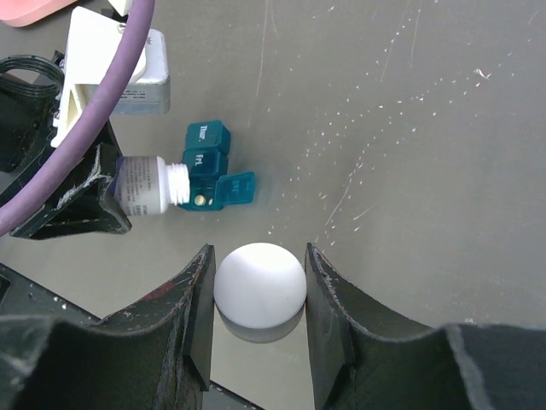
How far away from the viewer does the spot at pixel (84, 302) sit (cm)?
The camera sees the spot at pixel (84, 302) at a depth of 34.8 cm.
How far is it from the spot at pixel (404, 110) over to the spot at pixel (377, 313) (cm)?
distance from the spot at pixel (404, 110) to the spot at pixel (377, 313) is roughly 25.3 cm
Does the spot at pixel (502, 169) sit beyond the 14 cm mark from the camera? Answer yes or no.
yes
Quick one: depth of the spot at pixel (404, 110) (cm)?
Along the camera's viewing axis, the spot at pixel (404, 110) is 28.8 cm out.
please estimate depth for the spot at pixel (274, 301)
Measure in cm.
In this image, the depth of the spot at pixel (274, 301) is roughly 13.0 cm.
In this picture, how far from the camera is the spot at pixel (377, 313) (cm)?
The spot at pixel (377, 313) lies at roughly 7.9 cm from the camera.
